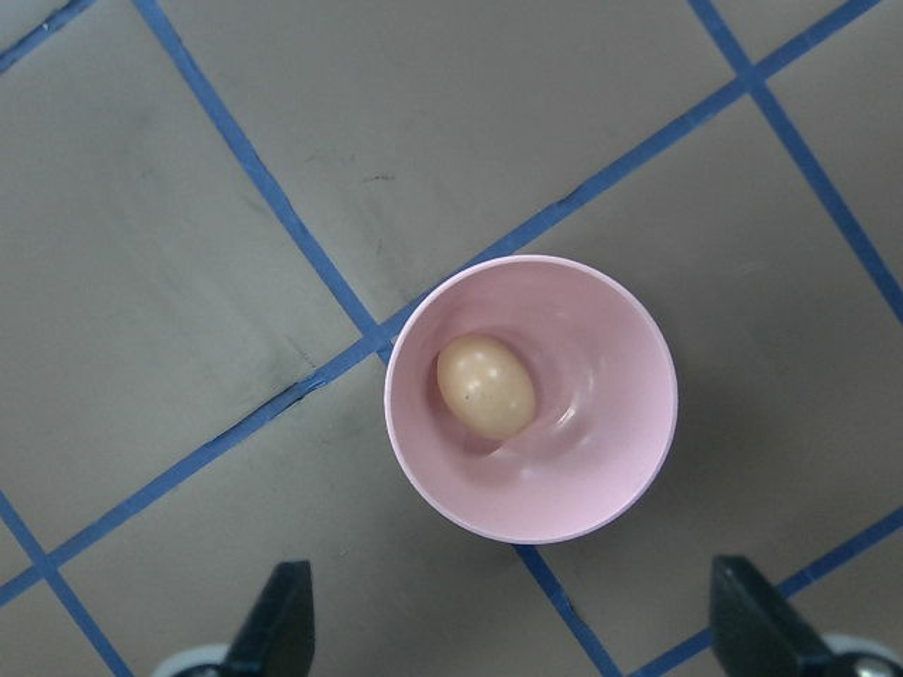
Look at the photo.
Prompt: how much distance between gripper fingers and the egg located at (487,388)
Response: 171 mm.

